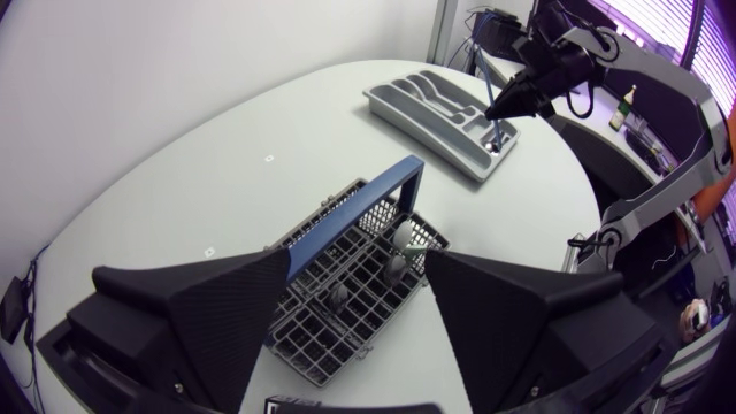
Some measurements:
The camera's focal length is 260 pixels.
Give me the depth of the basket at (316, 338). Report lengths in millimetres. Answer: From the viewpoint of this photo, the basket at (316, 338) is 217mm away.
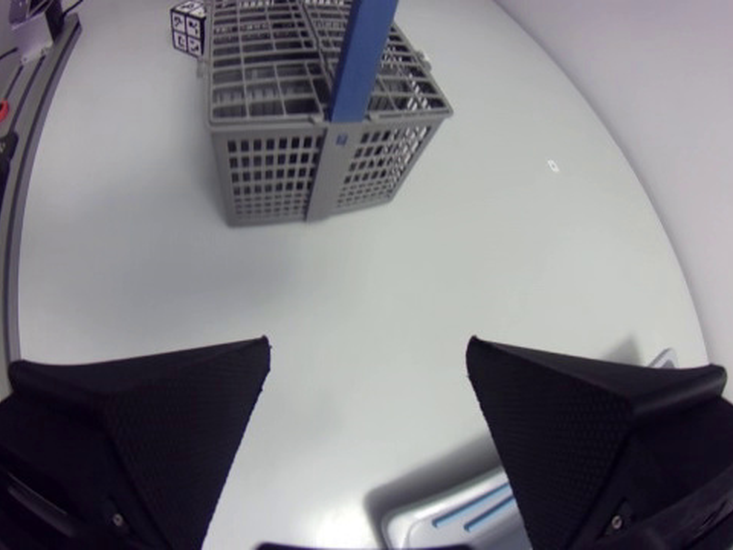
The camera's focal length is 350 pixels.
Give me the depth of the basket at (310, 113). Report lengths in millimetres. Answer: From the viewpoint of this photo, the basket at (310, 113) is 170mm away.
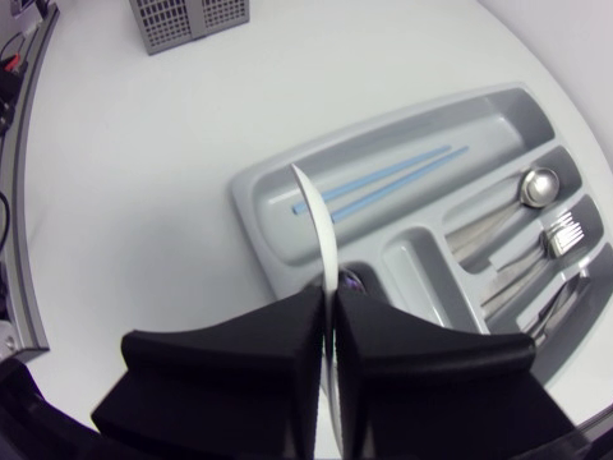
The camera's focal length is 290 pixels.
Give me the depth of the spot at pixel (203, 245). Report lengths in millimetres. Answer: From the viewpoint of this photo, the spot at pixel (203, 245) is 228mm away.
